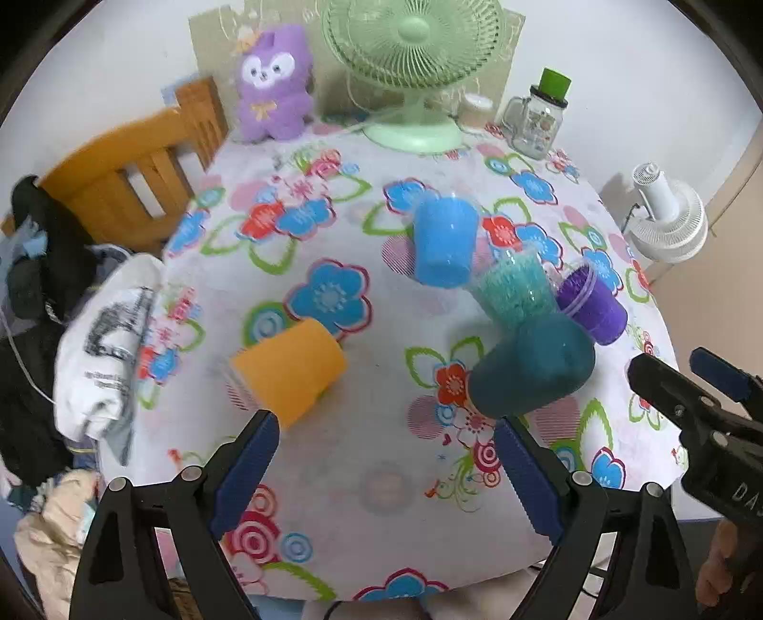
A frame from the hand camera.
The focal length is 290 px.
Determine the physical width of the blue cup located at (446,224). Say it as you would aloud.
Two inches

Is it the blue cup located at (446,224) or the orange cup located at (287,369) that's closer to the camera?
The orange cup

What's the camera depth reading for the purple cup located at (584,298)? Say it as you would aloud.
Nine inches

